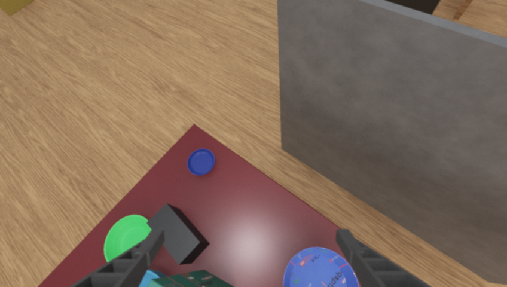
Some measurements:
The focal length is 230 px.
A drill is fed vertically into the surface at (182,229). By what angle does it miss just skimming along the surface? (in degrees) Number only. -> 90
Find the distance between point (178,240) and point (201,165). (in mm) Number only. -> 151
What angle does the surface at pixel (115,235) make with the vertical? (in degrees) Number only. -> 36
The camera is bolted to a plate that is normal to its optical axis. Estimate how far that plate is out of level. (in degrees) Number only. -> 26
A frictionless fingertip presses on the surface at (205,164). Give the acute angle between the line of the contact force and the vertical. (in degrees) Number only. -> 0
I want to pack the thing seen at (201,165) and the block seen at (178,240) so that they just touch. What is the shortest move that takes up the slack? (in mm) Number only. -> 68
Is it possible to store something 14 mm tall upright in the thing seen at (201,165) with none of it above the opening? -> no
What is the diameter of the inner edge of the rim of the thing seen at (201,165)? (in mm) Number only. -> 53
